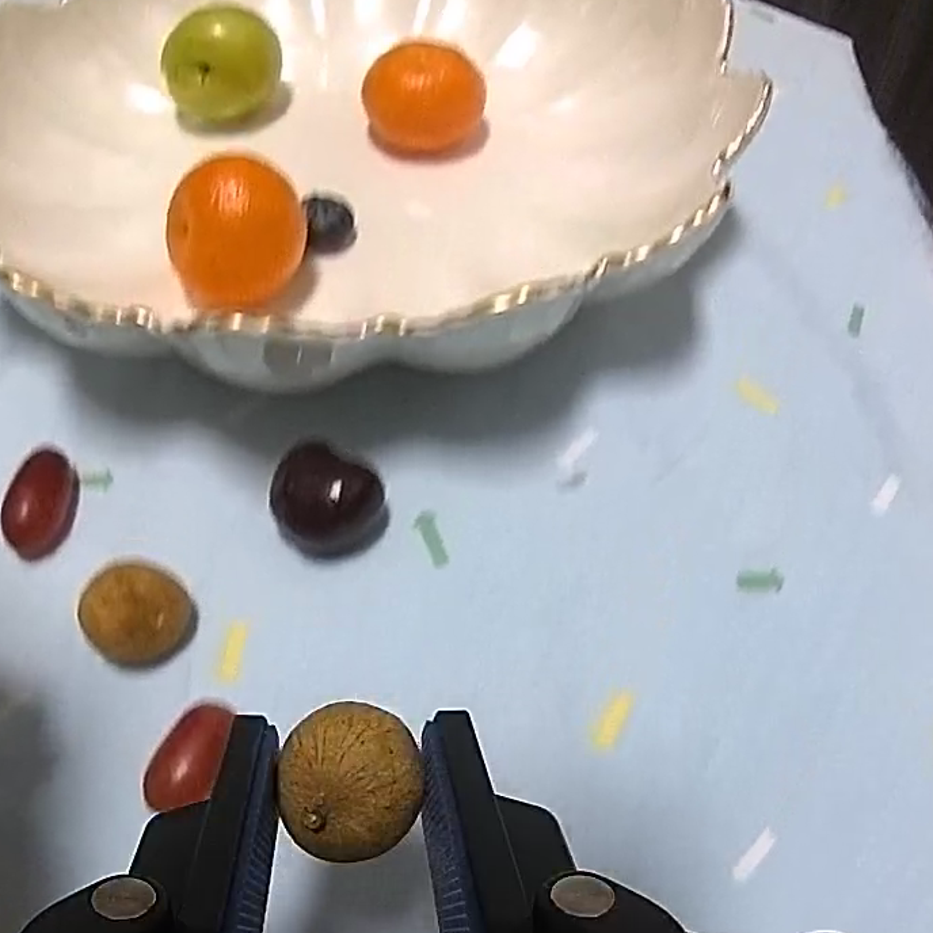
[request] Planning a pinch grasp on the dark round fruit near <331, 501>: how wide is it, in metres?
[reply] 0.03 m
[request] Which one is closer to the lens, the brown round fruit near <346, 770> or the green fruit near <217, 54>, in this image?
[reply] The nearer one is the brown round fruit.
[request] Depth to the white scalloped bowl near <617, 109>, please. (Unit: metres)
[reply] Maybe 0.28 m.
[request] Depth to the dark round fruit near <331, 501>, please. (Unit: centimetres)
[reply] Maybe 21 cm.
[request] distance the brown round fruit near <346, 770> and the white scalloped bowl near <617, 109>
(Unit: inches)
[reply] 11 in or so.
